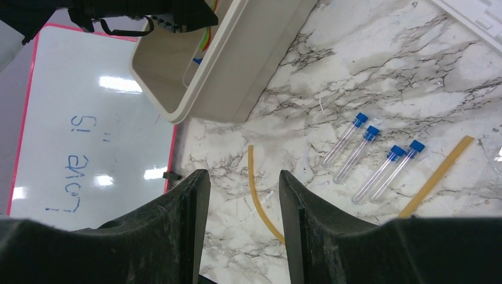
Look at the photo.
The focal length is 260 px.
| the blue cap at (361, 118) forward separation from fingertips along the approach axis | 14 cm |
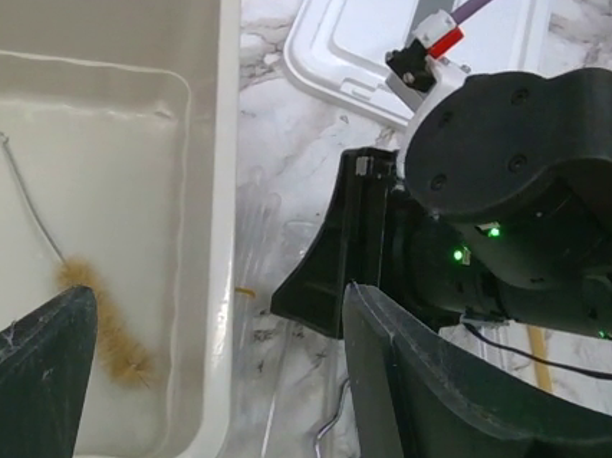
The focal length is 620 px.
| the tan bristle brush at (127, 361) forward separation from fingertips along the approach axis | 10 cm |
